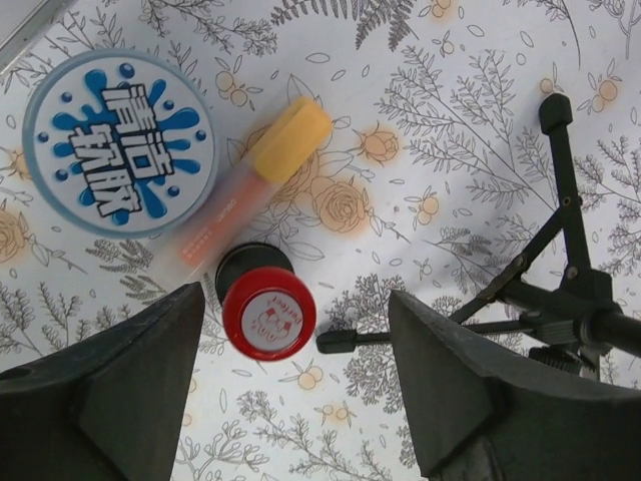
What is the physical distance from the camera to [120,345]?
0.090 meters

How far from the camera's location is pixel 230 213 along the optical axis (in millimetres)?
206

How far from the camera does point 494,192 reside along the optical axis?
254 millimetres

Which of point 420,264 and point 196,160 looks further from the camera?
point 420,264

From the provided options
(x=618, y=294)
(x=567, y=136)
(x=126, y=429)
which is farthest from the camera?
(x=618, y=294)

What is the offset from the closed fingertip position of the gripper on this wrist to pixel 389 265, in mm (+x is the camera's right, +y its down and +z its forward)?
(48, -7, 96)

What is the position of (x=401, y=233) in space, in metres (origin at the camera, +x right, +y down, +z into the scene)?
(0.045, -0.004, 0.244)

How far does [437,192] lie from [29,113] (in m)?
0.196

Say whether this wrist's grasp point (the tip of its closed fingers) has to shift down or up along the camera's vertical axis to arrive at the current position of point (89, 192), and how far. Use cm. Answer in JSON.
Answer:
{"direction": "up", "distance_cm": 3.6}

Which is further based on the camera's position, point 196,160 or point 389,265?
point 389,265

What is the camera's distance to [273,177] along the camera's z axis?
208 mm

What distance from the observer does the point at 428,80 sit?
0.777 feet

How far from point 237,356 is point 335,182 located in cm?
10.7

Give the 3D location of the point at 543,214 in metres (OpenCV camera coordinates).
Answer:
(0.133, -0.015, 0.264)

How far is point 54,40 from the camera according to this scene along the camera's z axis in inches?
7.58

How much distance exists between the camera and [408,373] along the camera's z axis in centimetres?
12.2

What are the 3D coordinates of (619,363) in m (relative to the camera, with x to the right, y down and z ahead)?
(0.198, 0.081, 0.292)

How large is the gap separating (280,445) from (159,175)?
0.567 feet

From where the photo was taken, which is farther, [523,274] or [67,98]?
[523,274]

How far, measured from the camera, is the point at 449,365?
0.089m

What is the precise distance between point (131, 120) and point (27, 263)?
11.1cm

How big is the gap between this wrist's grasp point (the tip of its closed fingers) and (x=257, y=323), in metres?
0.017

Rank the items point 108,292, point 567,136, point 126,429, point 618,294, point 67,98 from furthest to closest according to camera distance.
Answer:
1. point 618,294
2. point 567,136
3. point 108,292
4. point 67,98
5. point 126,429

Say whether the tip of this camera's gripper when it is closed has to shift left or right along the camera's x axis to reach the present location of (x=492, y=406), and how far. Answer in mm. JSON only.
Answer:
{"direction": "right", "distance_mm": 37}

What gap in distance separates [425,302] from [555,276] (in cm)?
8.8

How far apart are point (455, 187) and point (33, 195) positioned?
219mm

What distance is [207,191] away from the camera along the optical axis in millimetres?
151
